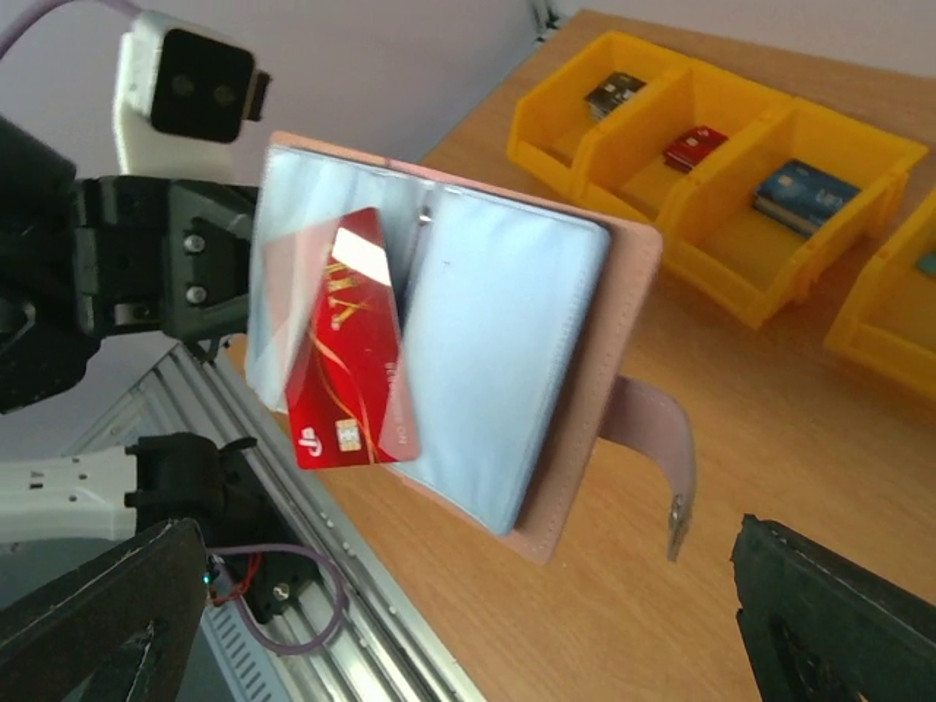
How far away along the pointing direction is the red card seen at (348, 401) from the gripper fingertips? 9.5 cm.
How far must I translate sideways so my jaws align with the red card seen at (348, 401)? Left: 4.0 cm.
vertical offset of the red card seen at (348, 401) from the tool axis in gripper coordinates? Down: 2.9 cm.
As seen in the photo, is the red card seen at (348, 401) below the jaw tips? No.
